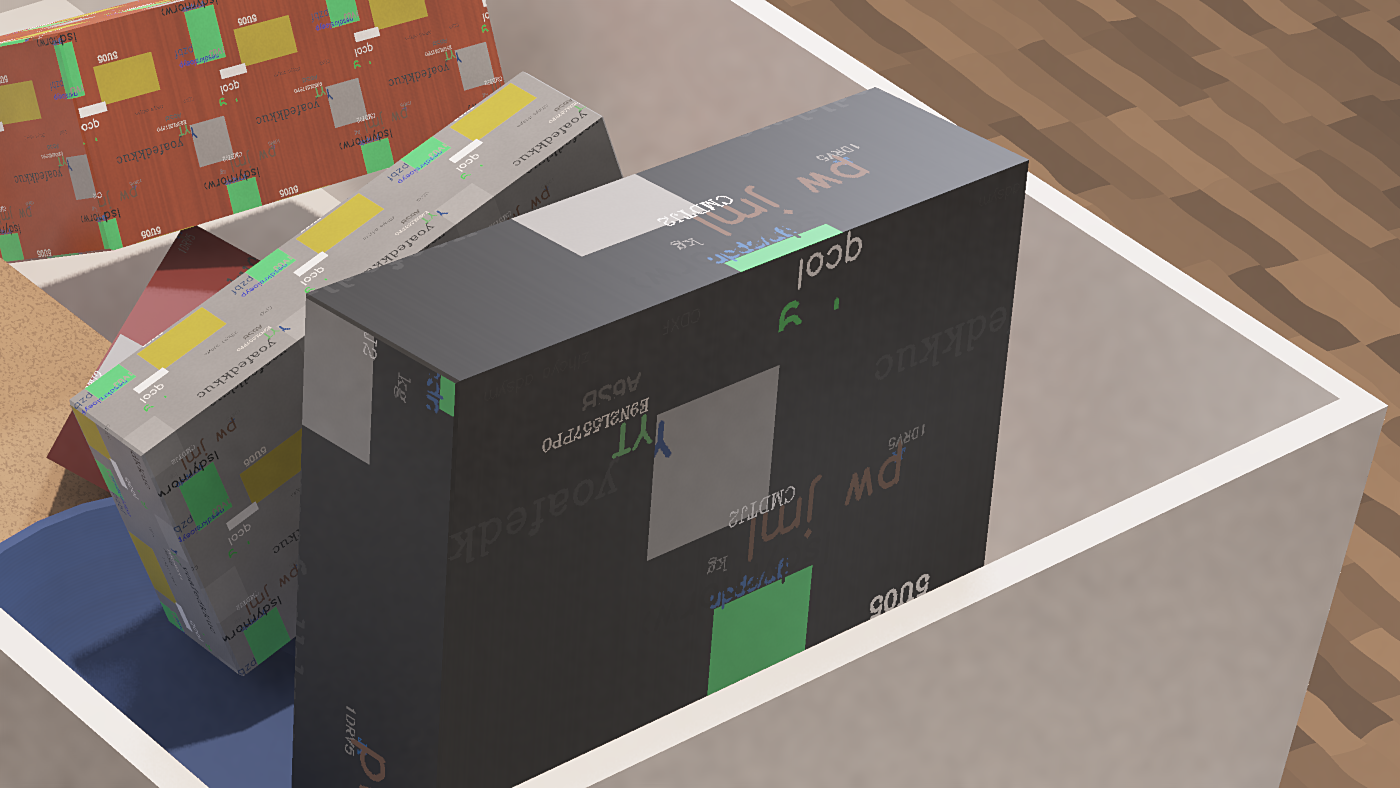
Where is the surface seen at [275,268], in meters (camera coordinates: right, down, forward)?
(-0.117, -0.035, 1.291)

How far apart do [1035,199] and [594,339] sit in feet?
0.841

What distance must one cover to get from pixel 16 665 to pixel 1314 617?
0.415 m

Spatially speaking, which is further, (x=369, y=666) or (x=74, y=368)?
(x=74, y=368)

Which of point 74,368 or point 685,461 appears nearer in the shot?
point 685,461

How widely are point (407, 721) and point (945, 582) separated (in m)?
0.195

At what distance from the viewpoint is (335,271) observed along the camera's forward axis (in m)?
1.284

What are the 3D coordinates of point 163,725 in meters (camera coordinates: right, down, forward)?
(-0.150, 0.093, 1.310)

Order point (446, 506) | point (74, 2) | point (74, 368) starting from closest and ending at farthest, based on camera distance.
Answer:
point (446, 506), point (74, 368), point (74, 2)

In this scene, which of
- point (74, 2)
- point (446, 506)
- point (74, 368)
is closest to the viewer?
point (446, 506)

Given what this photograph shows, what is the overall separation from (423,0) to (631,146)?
88 mm

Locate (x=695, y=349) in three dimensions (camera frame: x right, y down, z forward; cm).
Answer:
(-0.1, -1.2, 121.0)

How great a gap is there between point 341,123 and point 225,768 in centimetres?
24.9

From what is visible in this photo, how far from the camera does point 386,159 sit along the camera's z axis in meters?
1.476

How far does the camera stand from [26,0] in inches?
68.03

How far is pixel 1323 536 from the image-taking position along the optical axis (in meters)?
1.347

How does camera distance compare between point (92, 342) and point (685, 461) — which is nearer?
point (685, 461)

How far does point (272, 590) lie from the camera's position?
4.254ft

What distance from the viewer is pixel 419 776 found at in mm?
1210

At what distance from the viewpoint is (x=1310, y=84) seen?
3.308 metres

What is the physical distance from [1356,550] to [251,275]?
163.5 centimetres

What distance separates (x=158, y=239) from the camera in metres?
1.613

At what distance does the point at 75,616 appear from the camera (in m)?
1.325
